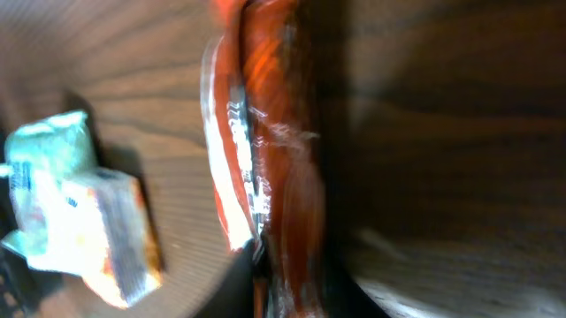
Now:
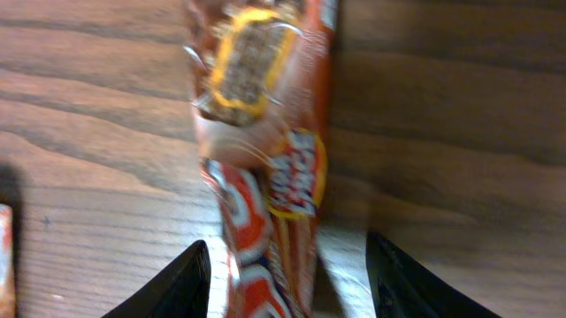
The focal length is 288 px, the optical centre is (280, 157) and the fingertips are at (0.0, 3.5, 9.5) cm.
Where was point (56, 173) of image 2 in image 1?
[152, 149]
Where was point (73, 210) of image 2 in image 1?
[169, 177]
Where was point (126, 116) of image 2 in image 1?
[176, 90]
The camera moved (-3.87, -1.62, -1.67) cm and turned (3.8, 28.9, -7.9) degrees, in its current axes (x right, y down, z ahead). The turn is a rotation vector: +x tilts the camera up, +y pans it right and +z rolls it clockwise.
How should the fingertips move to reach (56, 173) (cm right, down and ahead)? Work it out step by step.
In image 1: (152, 149)
Lens distortion: small
Without the rotation = (152, 149) rotated by (-3.8, -28.9, 7.9) degrees = (-96, 129)
Parallax in x = -96 - 56 = -152 px
Pixels from centre = -96 - 280 = -376 px
Depth = (focal length · move right - pixels from centre · move ahead) / parallax = (288 · (-3.87) - (-376) · (-1.67)) / (-152) = (-1114.56 - 627.92) / (-152) = -1742.48 / (-152) = 11.5 cm
Right of the camera = (x - centre x) · depth / focal length = (56 - 280) · 11.5 / 288 = -8.9 cm
Down from the camera = (y - centre y) · depth / focal length = (173 - 157) · 11.5 / 288 = 0.6 cm
Offset = (right, down, depth) - fingertips = (-8.9, 0.6, 11.5) - (0.0, 3.5, 9.5) = (-8.9, -2.9, 2.0) cm
Between the fingers? no
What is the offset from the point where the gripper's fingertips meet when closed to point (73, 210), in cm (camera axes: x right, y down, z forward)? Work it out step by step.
In image 1: (169, 177)
Lens distortion: small
Without the rotation = (169, 177) rotated by (-3.8, -28.9, 7.9) degrees = (-69, 174)
Parallax in x = -69 - 73 = -142 px
Pixels from centre = -69 - 280 = -349 px
Depth = (focal length · move right - pixels from centre · move ahead) / parallax = (288 · (-3.87) - (-349) · (-1.67)) / (-142) = (-1114.56 - 582.83) / (-142) = -1697.39 / (-142) = 12.0 cm
Right of the camera = (x - centre x) · depth / focal length = (73 - 280) · 12.0 / 288 = -8.6 cm
Down from the camera = (y - centre y) · depth / focal length = (210 - 157) · 12.0 / 288 = 2.2 cm
Offset = (right, down, depth) - fingertips = (-8.6, 2.2, 12.0) - (0.0, 3.5, 9.5) = (-8.6, -1.3, 2.5) cm
Between the fingers? no
